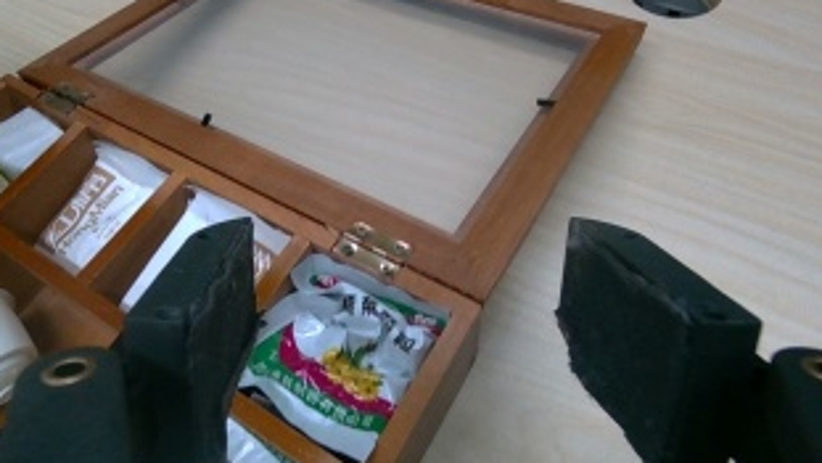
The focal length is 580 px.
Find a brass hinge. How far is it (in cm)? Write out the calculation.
Location: (368, 250)
Endpoints: (344, 235), (403, 264)
Size in the image = sqrt((403 - 344)^2 + (264 - 235)^2) = 66 px
True size: about 2.4 cm
Distance = focal length * true size / size in the image = 580 * 2.4 / 66 = 21.1 cm
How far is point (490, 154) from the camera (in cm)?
27.8
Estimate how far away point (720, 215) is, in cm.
24.5
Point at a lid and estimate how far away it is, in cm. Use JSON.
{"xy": [381, 85], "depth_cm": 31.3}
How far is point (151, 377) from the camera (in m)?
0.068
